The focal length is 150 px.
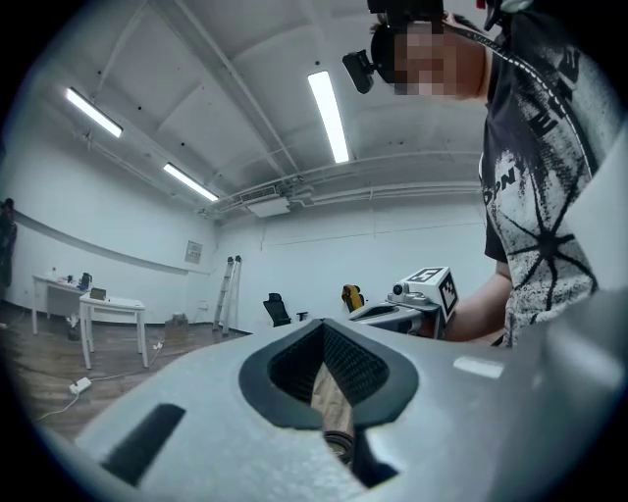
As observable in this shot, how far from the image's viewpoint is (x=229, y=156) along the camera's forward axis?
2409mm

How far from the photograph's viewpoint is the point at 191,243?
335.3cm

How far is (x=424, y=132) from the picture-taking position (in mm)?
2069

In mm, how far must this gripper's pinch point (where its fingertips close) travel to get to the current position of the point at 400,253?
2933

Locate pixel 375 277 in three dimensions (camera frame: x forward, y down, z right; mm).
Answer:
(2624, 577, 1057)

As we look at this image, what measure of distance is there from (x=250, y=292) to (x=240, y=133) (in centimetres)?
335.2

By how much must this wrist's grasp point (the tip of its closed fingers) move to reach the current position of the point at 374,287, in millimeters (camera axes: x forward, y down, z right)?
(2469, 699, 1020)

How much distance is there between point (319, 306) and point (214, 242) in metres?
3.764

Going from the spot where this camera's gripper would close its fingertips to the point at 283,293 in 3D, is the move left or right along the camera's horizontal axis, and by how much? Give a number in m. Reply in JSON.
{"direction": "left", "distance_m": 0.776}

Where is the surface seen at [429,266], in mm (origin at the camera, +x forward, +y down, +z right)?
(2358, 355, 2052)

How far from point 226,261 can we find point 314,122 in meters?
4.027

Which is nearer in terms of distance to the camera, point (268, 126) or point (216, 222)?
point (268, 126)

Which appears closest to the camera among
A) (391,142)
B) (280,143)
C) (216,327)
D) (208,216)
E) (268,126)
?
(268,126)

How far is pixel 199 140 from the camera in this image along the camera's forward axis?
1916mm

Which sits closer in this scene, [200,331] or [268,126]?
[268,126]

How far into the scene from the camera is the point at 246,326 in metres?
3.078

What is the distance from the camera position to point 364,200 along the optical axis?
10.236ft

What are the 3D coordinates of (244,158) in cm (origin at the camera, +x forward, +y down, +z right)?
(252.9, -179.3, -148.5)

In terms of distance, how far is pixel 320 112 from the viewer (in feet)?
4.196

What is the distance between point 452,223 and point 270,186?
12.488ft

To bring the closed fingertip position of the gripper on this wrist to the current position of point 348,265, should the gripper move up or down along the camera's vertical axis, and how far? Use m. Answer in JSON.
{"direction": "down", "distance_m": 0.301}

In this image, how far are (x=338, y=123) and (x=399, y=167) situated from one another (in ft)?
6.410

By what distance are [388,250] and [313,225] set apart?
1678 millimetres

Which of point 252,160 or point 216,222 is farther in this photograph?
point 216,222

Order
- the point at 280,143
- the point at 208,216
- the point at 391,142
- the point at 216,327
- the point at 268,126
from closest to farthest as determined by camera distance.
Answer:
the point at 268,126, the point at 280,143, the point at 391,142, the point at 216,327, the point at 208,216

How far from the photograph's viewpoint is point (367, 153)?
9.057 ft

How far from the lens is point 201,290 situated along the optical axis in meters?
3.526
